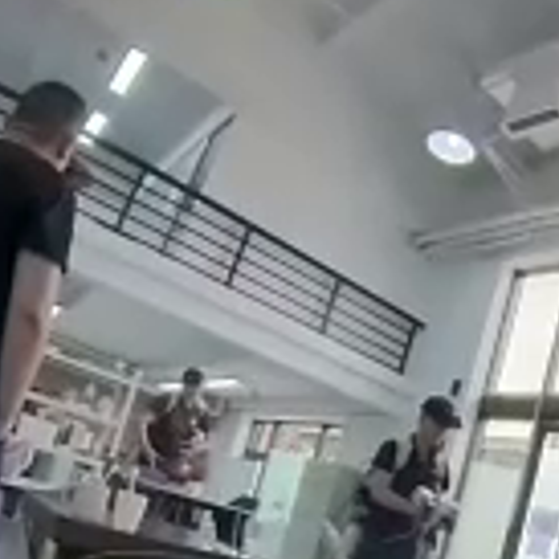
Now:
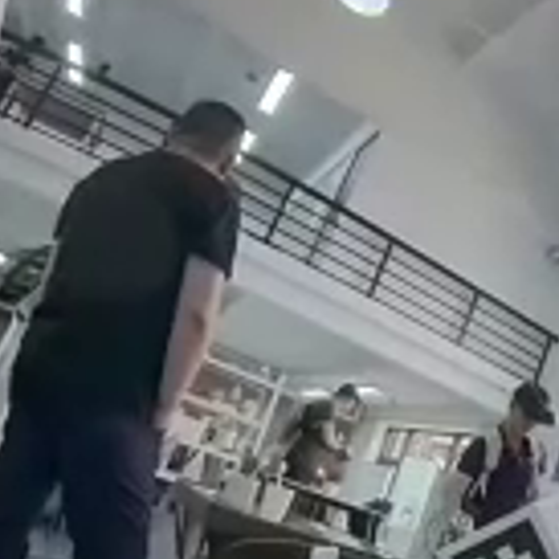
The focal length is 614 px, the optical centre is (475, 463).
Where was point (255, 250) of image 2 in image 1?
[104, 239]
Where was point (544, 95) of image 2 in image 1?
[406, 80]
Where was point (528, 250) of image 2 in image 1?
[390, 236]
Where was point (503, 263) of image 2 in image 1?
[365, 249]
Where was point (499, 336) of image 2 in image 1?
[363, 323]
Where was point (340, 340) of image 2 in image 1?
[197, 331]
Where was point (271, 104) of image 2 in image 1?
[123, 85]
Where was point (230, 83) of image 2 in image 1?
[79, 64]
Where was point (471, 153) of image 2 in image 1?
[331, 137]
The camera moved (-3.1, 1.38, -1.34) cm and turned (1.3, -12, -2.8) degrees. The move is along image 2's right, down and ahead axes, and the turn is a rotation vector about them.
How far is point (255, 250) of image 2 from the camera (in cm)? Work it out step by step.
Match in image 1: (104, 239)
Lens distortion: too large to triangulate
Depth ~ 511.1 cm
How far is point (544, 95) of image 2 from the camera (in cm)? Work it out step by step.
Match in image 1: (406, 80)
Lens distortion: too large to triangulate
Depth ~ 605.8 cm
